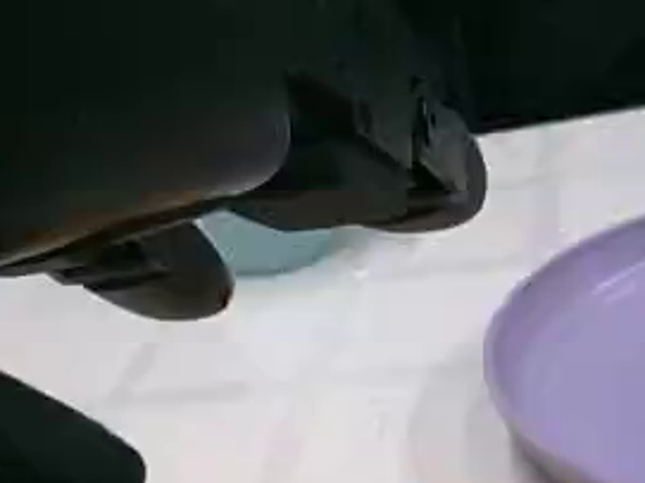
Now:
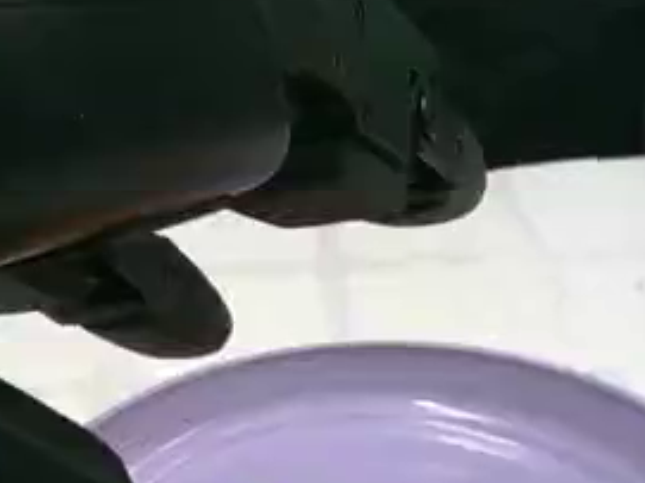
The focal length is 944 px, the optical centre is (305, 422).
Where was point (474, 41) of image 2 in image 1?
out of view
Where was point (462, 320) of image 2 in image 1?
out of view
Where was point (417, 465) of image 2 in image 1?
out of view
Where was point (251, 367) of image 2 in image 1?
out of view
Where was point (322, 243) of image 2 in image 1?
out of view
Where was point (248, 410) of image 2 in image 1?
out of view
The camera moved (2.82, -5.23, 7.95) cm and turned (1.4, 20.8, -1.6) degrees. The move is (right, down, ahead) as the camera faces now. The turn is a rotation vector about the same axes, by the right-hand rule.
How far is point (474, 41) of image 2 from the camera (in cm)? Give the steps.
In image 1: out of view, so can't triangulate
Estimated depth ~ 71.8 cm
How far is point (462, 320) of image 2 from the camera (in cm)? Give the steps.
In image 1: out of view, so can't triangulate
Estimated depth ~ 37.7 cm
